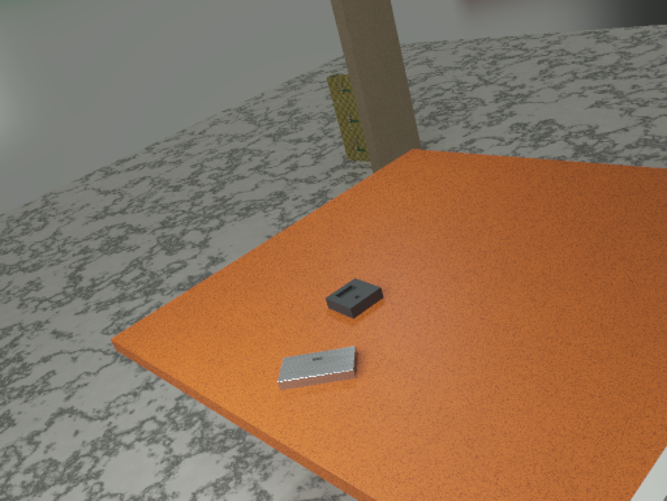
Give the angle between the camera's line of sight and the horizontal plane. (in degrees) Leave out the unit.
26

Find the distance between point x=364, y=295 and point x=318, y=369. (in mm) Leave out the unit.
195

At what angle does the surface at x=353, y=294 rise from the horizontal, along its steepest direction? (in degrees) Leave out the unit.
5

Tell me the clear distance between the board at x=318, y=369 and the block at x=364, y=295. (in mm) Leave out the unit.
102

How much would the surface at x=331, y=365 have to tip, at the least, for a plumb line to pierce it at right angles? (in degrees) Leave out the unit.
1

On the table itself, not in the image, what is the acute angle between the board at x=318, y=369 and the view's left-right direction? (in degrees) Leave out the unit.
5

